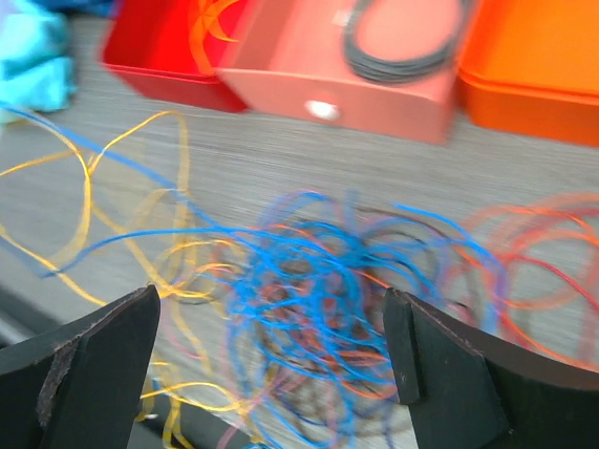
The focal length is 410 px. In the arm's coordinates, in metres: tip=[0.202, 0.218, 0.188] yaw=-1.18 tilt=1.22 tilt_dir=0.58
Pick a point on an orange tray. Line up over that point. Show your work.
Orange tray: pixel (536, 58)
Where the gripper would land: (380, 338)
Gap right in the picture ≈ 0.126 m
Gap up in the picture ≈ 0.195 m
Picture right, in the arm's axes = (cos(yaw), sin(yaw)) = (cos(-1.18), sin(-1.18)) = (0.381, -0.925)
Picture up, in the arm's axes = (-sin(yaw), cos(yaw)) = (0.925, 0.381)
Move = gap right × picture right + gap up × picture up = 0.126 × (0.381, -0.925) + 0.195 × (0.925, 0.381) = (0.228, -0.042) m
Goal = tip + move = (0.202, 0.218) + (0.228, -0.042) = (0.430, 0.176) m
Distance to move = √(0.228² + (-0.042)²) = 0.232 m
Lined up to begin with (within 0.02 m)? 0.232 ≥ 0.02, so no
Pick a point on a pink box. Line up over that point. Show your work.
Pink box: pixel (273, 60)
Where the gripper would land: (380, 338)
Gap right in the picture ≈ -0.083 m
Gap up in the picture ≈ 0.263 m
Picture right, in the arm's axes = (cos(yaw), sin(yaw)) = (cos(-1.18), sin(-1.18)) = (0.381, -0.925)
Picture up, in the arm's axes = (-sin(yaw), cos(yaw)) = (0.925, 0.381)
Move = gap right × picture right + gap up × picture up = -0.083 × (0.381, -0.925) + 0.263 × (0.925, 0.381) = (0.212, 0.177) m
Goal = tip + move = (0.202, 0.218) + (0.212, 0.177) = (0.414, 0.395) m
Distance to move = √(0.212² + 0.177²) = 0.276 m
Lined up to begin with (within 0.02 m)? 0.276 ≥ 0.02, so no
